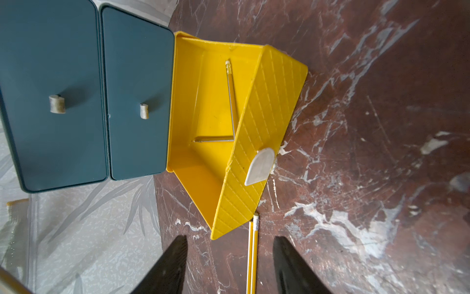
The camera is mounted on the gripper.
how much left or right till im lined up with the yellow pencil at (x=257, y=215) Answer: Right: 3.5 cm
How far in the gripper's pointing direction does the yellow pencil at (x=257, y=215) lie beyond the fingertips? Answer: 9.4 cm
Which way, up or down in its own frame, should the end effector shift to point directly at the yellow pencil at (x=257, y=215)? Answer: Down
